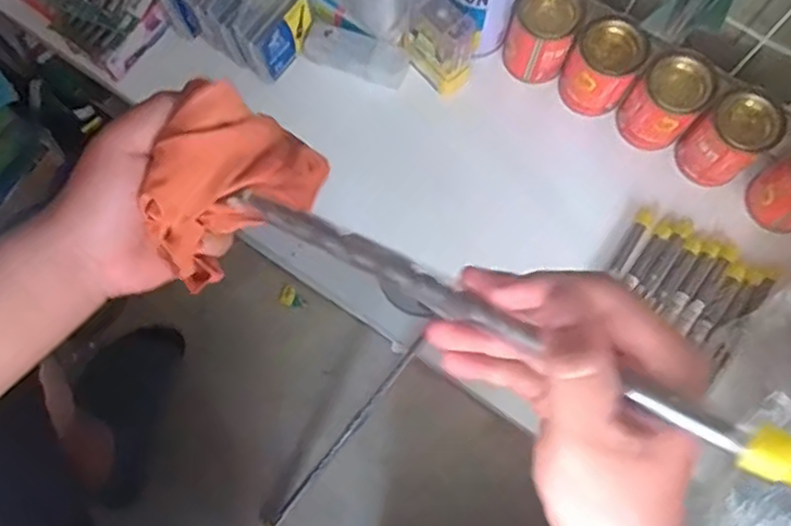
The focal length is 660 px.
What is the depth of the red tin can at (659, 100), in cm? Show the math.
Endpoints: (700, 56), (632, 146)
Physical size ≈ 9.4 cm
Size in pixels = sqrt((700 - 632)^2 + (146 - 56)^2) = 113 px
Depth = focal length * physical size / size in pixels = 660 * 9.4 / 113 = 54.9 cm
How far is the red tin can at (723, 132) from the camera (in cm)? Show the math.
Endpoints: (682, 175), (774, 102)
Physical size ≈ 9.5 cm
Size in pixels = sqrt((774 - 682)^2 + (175 - 102)^2) = 117 px
Depth = focal length * physical size / size in pixels = 660 * 9.5 / 117 = 53.6 cm
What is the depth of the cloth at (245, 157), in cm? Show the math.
Endpoints: (290, 132), (177, 278)
Physical size ≈ 10.7 cm
Size in pixels = sqrt((290 - 177)^2 + (278 - 132)^2) = 185 px
Depth = focal length * physical size / size in pixels = 660 * 10.7 / 185 = 38.2 cm
